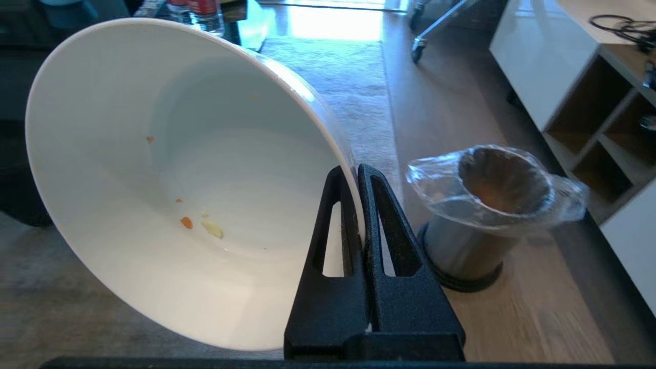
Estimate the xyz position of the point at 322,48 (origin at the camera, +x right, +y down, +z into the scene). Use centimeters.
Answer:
(-3.3, -67.6, 160.1)

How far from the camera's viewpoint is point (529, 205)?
669mm

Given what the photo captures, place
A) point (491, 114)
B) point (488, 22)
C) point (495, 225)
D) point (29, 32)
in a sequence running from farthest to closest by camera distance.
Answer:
point (488, 22) → point (491, 114) → point (29, 32) → point (495, 225)

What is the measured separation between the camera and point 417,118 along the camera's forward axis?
50.09 inches

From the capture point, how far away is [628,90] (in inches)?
33.49

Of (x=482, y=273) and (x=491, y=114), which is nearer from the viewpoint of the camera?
(x=482, y=273)

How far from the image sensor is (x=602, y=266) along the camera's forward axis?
0.865 meters

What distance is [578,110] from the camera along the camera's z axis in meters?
0.933

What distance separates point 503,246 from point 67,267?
102.5 cm

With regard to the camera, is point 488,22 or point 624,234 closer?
point 624,234

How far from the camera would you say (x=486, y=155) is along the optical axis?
700mm

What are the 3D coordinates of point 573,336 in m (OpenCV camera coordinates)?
(0.559, 0.341, 0.751)

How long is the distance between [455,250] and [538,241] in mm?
344

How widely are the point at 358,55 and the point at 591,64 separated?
960 millimetres

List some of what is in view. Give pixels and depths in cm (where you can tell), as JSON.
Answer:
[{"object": "dish", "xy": [153, 180]}, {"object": "trash bin", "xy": [482, 214], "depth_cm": 60.0}]

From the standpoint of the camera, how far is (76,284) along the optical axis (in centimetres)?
79.4

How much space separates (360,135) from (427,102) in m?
0.376

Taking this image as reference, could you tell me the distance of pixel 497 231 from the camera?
60.9 centimetres
